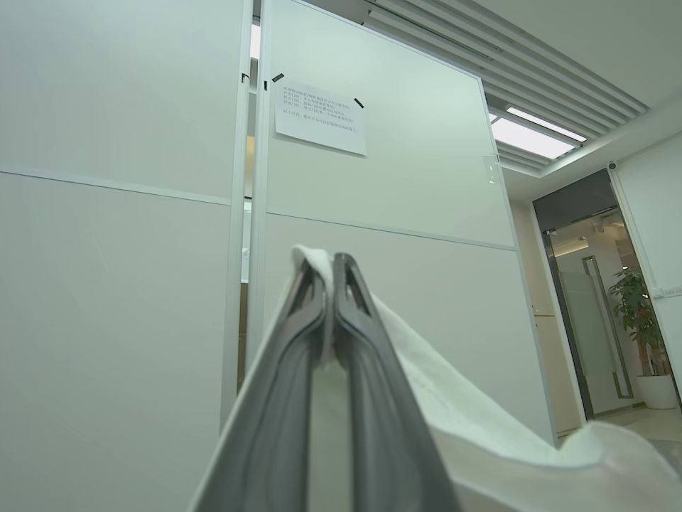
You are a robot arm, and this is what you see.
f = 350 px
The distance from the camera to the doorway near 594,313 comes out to 353 centimetres.
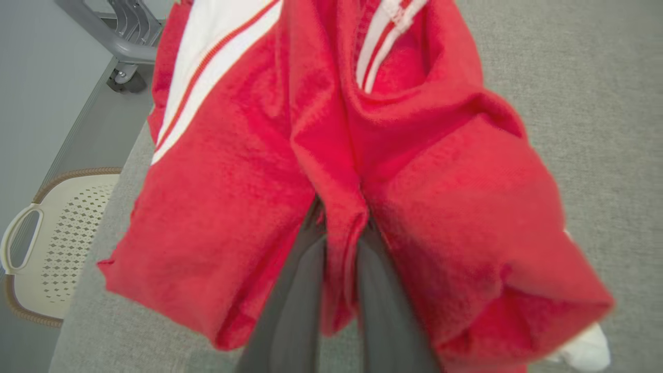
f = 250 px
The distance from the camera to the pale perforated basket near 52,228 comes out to 42 centimetres.
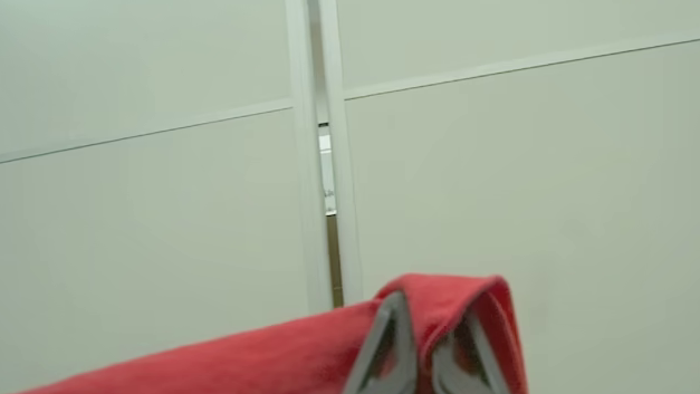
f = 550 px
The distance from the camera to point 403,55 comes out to 90 centimetres.
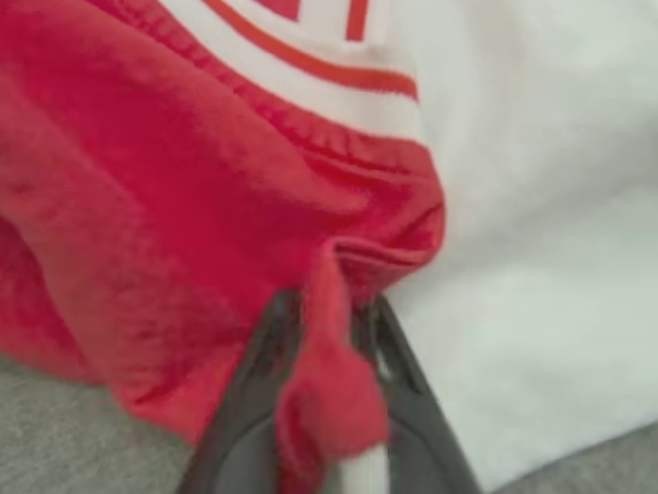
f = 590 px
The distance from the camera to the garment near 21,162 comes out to 9 centimetres.
